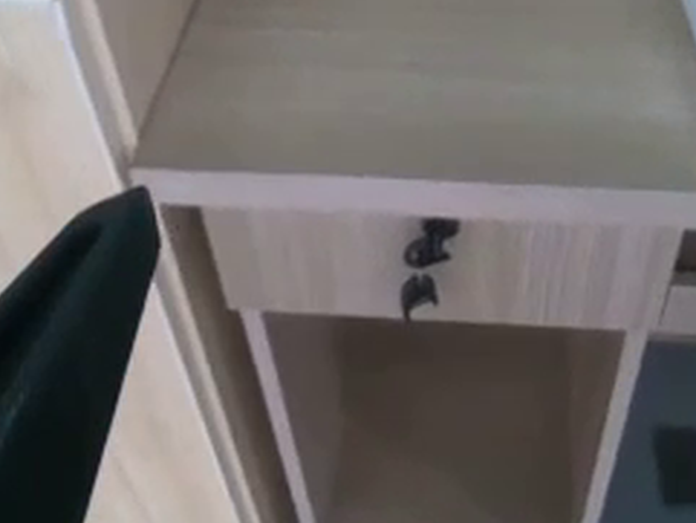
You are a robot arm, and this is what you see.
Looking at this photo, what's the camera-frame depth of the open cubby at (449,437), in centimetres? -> 94.7 cm
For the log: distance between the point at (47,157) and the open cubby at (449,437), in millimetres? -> 561 mm
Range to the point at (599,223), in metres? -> 0.490 m
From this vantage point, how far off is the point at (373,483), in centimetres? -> 92.4 cm
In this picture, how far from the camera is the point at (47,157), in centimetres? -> 50.5 cm
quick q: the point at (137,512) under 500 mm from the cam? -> Nope
